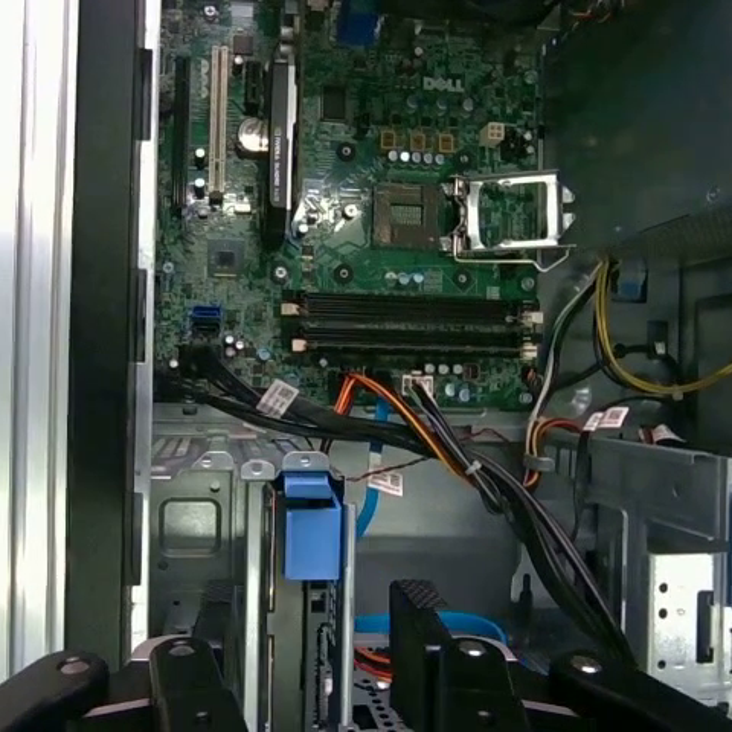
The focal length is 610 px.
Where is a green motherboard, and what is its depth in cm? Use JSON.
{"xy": [407, 107], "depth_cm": 37.2}
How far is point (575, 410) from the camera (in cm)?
38.7
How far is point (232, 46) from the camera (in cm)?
36.1
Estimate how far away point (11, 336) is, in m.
0.366
